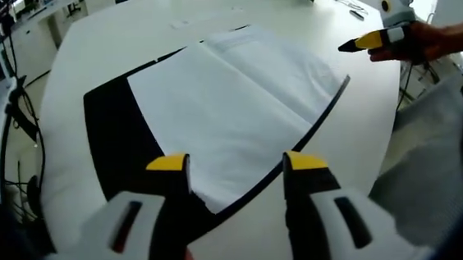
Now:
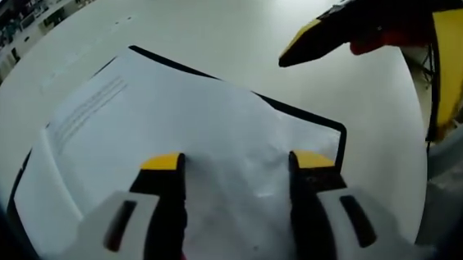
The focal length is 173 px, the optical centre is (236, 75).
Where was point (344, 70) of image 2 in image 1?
[356, 62]
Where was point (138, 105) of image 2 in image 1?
[268, 46]
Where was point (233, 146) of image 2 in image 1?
[308, 64]
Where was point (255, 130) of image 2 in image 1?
[316, 62]
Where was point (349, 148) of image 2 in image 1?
[350, 83]
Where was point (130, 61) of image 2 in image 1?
[256, 30]
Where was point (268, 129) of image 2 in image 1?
[320, 63]
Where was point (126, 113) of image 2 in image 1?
[263, 47]
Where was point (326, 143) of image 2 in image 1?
[340, 75]
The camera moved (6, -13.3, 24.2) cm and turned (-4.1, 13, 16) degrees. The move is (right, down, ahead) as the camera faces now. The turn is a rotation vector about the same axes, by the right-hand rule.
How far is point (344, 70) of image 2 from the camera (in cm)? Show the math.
Match in image 1: (356, 62)
Lens distortion: too large to triangulate
Depth by eye ≈ 20.4 cm
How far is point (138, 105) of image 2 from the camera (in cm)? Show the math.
Match in image 1: (268, 46)
Lens distortion: too large to triangulate
Depth by eye ≈ 15.4 cm
